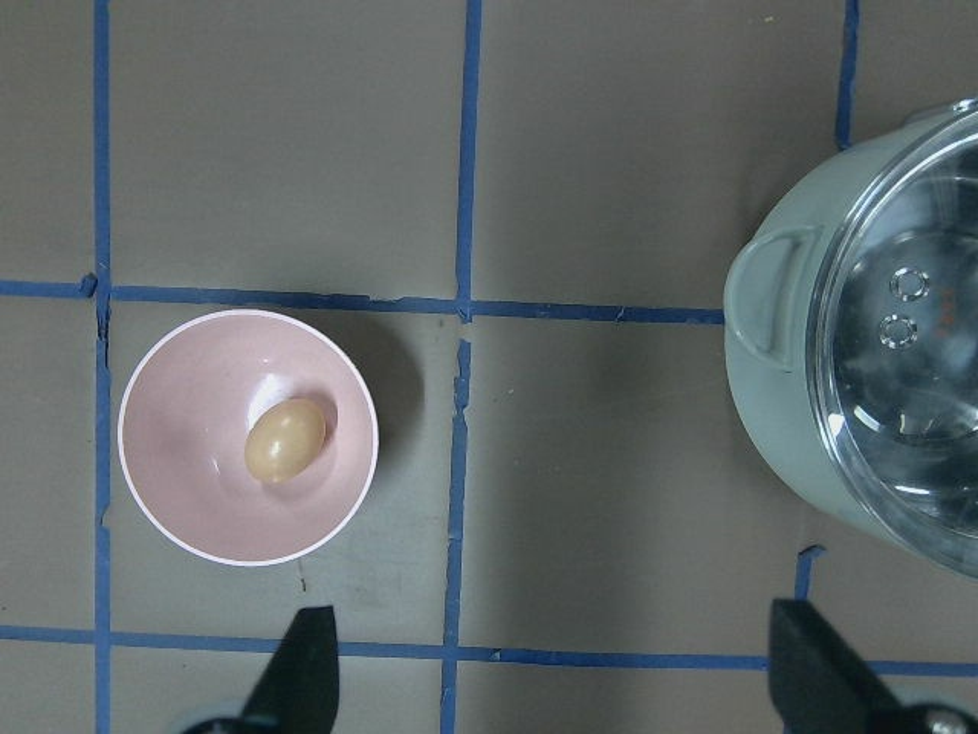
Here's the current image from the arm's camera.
Looking at the image, does the egg at pixel 286,436 sit to the right of the end effector? Answer: No
Horizontal alignment with the pink bowl at pixel 194,398 requires moving which way, left or right? Answer in a sentence. Answer: I'm going with left.
How far is the egg at pixel 286,436 in front of your fingers, counting only the direction they point in m? Round it. Tell me briefly. Answer: 0.28m more.
Still short of the pink bowl at pixel 194,398 after the jaws advance 0.47m straight ahead? Answer: No
